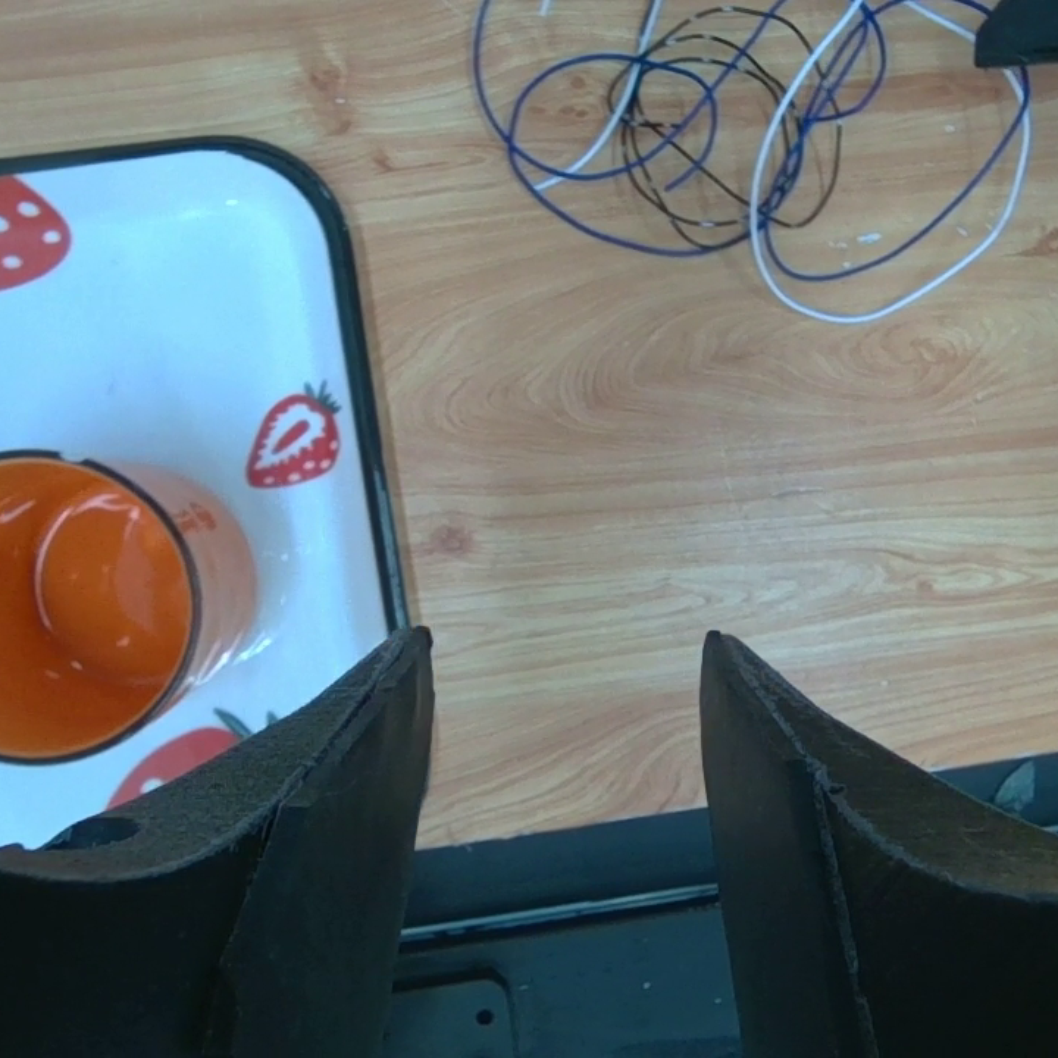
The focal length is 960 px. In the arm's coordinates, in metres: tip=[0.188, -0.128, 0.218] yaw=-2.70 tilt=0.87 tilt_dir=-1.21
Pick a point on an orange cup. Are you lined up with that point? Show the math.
Orange cup: pixel (36, 606)
Where the gripper would land if lowered vertically: (518, 582)
Error right in the picture ~ -0.170 m
Error up in the picture ~ -0.008 m
Picture right, in the arm's axes = (cos(yaw), sin(yaw)) = (cos(-2.70), sin(-2.70)) = (-0.904, -0.427)
Picture up, in the arm's axes = (-sin(yaw), cos(yaw)) = (0.427, -0.904)
Move = error right * picture right + error up * picture up = -0.170 * (-0.904, -0.427) + (-0.008) * (0.427, -0.904) = (0.150, 0.080) m
Goal = tip + move = (0.188, -0.128) + (0.150, 0.080) = (0.338, -0.048) m
Length of the move = sqrt(0.150**2 + 0.080**2) = 0.170 m
Lined up (within 0.02 m)? 0.170 >= 0.02, so no
